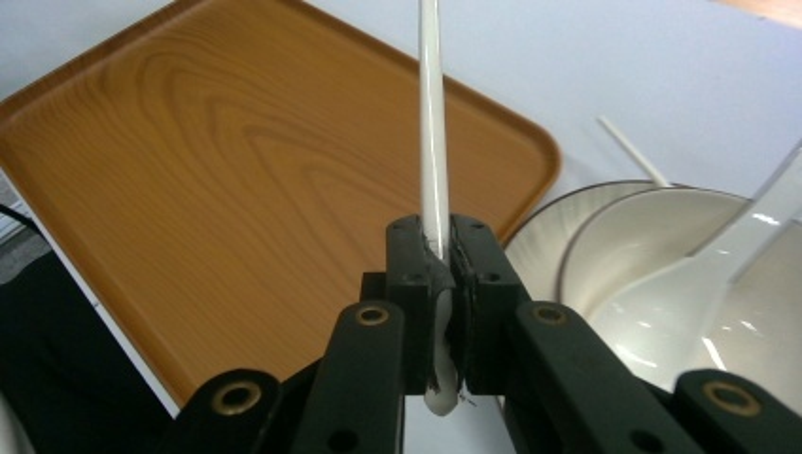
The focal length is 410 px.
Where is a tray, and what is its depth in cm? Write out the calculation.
Location: (210, 148)
Edge pixels: (87, 283), (400, 55)
Apparent size = √((400 − 87)² + (283 − 55)²) = 387 px
Real size ≈ 26.9 cm
Depth = focal length × real size / apparent size = 410 × 26.9 / 387 = 28.5 cm
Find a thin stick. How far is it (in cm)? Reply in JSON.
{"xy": [636, 156], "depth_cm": 27.6}
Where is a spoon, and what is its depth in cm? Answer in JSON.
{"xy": [653, 320], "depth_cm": 18.5}
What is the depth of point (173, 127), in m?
0.312
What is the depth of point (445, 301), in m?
0.086
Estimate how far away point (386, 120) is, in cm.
30.1
